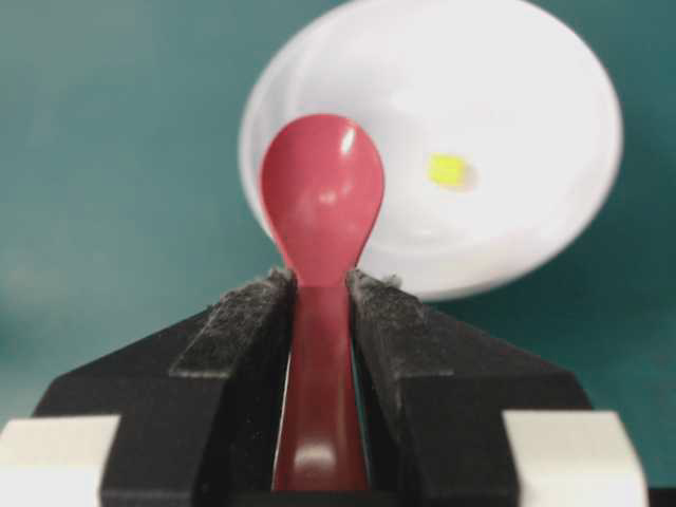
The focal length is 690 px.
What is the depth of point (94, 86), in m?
0.414
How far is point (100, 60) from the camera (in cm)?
42.2
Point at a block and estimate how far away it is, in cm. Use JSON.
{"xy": [446, 170], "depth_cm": 32.8}
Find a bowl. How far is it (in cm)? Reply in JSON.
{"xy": [549, 95], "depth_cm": 31.7}
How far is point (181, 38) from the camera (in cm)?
42.1
